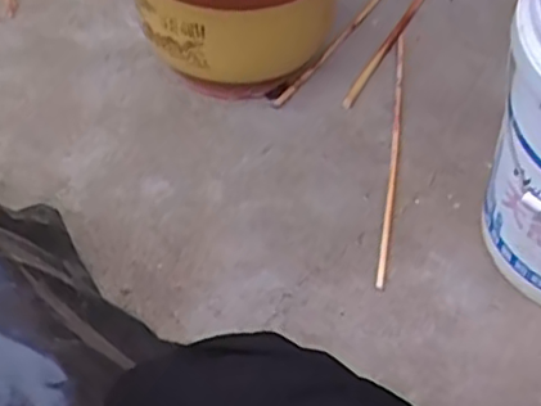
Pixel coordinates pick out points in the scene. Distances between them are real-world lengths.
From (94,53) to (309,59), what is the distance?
352mm

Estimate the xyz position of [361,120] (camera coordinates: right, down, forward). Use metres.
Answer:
(0.135, -0.123, 1.123)

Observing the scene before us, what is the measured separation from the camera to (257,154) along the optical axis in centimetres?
109.3

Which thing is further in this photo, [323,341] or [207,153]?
[207,153]

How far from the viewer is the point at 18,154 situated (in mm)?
1125

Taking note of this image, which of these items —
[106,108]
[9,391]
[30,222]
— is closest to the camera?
[9,391]

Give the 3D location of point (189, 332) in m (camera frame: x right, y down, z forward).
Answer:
(-0.100, 0.160, 0.944)

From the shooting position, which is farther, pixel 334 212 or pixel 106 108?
pixel 106 108

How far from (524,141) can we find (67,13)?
83.1cm

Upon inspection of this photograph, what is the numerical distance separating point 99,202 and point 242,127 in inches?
9.09

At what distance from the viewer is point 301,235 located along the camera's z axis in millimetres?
1002

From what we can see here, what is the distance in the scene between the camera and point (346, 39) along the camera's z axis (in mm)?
1224

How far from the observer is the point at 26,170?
1110mm

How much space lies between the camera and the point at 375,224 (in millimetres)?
1002

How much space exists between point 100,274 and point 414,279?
403mm

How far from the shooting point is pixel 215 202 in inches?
40.68

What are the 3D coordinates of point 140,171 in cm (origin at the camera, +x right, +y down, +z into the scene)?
(-18.5, -4.5, 109.0)

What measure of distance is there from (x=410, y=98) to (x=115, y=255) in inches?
19.32

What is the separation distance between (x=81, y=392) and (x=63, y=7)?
0.869 m

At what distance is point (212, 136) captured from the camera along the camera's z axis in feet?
3.628

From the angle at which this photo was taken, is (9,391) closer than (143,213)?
Yes

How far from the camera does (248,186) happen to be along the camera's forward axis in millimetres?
1040

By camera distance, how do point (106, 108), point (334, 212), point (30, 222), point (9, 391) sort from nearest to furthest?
point (9, 391), point (30, 222), point (334, 212), point (106, 108)
